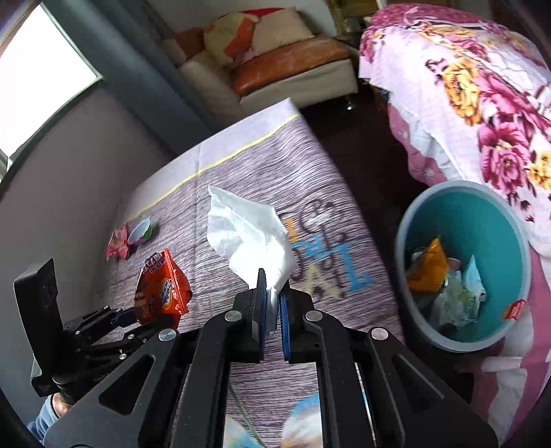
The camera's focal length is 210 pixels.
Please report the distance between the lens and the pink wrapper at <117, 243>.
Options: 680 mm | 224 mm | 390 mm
390 mm
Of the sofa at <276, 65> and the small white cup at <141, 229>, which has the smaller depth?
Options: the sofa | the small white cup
the small white cup
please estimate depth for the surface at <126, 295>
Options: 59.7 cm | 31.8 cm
31.8 cm
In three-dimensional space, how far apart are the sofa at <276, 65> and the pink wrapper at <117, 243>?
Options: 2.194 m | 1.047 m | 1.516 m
1.047 m
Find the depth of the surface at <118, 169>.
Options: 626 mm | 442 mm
626 mm
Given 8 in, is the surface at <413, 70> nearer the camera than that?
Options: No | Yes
No
